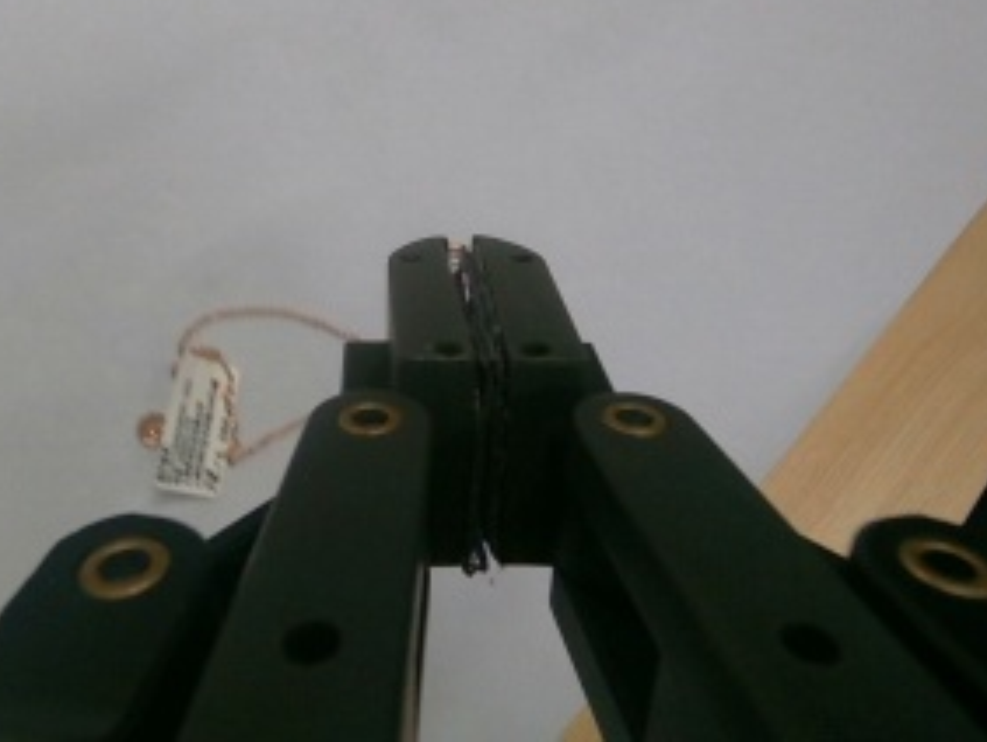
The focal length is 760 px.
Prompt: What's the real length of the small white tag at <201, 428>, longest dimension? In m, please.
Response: About 0.032 m.

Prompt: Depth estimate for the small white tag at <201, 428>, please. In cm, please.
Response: About 16.9 cm.

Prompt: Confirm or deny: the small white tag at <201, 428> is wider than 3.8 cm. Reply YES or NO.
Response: NO.

